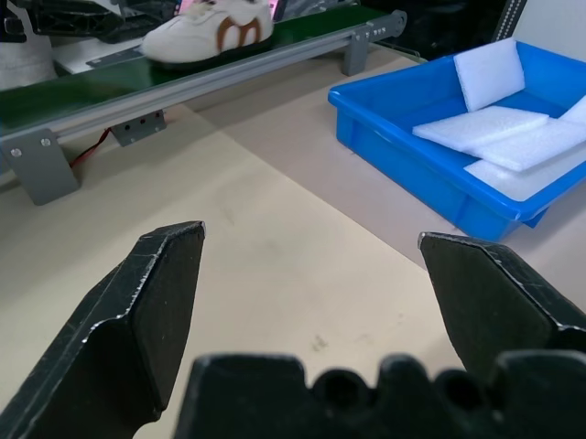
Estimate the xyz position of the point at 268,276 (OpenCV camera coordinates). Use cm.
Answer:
(-1.6, 4.5, 28.5)

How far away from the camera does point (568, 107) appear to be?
0.490 metres

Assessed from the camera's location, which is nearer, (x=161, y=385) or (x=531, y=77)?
(x=161, y=385)

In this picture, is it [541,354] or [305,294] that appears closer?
[541,354]

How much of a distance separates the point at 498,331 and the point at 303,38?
499mm

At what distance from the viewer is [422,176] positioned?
337 millimetres

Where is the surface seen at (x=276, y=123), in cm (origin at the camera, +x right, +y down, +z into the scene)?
(-1.7, -12.1, 46.4)

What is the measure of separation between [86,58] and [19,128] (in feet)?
1.434

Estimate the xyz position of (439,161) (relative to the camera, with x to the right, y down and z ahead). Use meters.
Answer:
(0.128, -0.049, 0.309)

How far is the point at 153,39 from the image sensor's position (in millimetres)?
387

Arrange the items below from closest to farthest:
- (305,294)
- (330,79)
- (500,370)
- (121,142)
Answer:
1. (500,370)
2. (305,294)
3. (121,142)
4. (330,79)

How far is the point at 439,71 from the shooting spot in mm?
475

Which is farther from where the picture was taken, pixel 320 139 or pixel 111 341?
pixel 320 139

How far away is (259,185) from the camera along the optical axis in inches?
14.62

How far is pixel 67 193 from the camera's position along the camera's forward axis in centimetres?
35.0

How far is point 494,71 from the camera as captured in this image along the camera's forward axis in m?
0.510

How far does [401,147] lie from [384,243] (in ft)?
0.305

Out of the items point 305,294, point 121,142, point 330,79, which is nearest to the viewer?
point 305,294

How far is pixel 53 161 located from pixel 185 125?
6.46 inches

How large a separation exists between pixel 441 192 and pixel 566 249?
112mm

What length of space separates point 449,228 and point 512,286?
28.1 cm

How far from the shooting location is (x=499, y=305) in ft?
0.229

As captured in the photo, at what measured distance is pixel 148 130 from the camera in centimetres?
42.9
